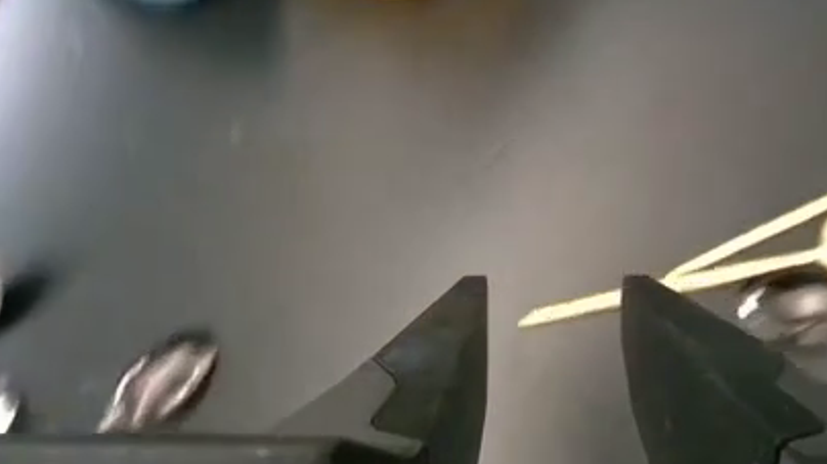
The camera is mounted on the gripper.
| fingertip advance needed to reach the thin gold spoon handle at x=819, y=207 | 18.1 cm. |
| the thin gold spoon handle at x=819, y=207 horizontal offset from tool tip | 13.8 cm right. |
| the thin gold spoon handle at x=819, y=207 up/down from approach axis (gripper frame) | 5.5 cm down. |
